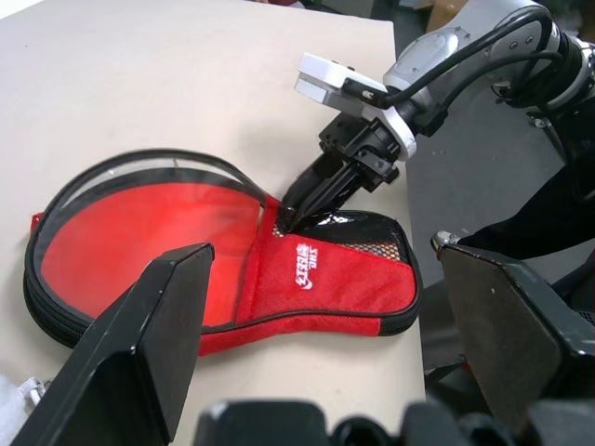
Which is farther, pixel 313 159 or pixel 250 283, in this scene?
pixel 313 159

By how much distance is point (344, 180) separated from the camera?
268 millimetres

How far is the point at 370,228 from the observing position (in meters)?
0.274

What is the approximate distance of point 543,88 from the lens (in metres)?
0.290

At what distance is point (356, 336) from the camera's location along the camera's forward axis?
24.4cm

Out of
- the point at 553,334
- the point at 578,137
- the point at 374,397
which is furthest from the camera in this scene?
the point at 578,137

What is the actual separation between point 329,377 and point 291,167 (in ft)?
0.653

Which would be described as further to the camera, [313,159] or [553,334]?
[313,159]

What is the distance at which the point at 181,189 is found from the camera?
29.3 centimetres

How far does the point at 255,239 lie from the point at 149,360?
0.203 m

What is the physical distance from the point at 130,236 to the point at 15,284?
80 mm

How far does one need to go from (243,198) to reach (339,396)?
16.1 centimetres

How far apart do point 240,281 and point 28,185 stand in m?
0.215

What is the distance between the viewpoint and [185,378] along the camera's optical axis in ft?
0.256

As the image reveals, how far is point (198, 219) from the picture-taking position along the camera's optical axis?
0.916 feet

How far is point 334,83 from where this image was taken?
247mm

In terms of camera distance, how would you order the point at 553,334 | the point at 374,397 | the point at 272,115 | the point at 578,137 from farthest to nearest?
the point at 272,115 > the point at 578,137 > the point at 374,397 > the point at 553,334

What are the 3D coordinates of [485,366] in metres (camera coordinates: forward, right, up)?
(0.080, 0.041, -0.031)

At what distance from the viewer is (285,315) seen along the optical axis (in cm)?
22.3

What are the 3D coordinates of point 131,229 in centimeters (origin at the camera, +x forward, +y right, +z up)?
(26.2, -12.1, -0.3)

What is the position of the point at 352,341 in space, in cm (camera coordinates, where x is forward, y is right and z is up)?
(24.2, 3.6, -7.7)

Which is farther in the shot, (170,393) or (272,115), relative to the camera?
(272,115)
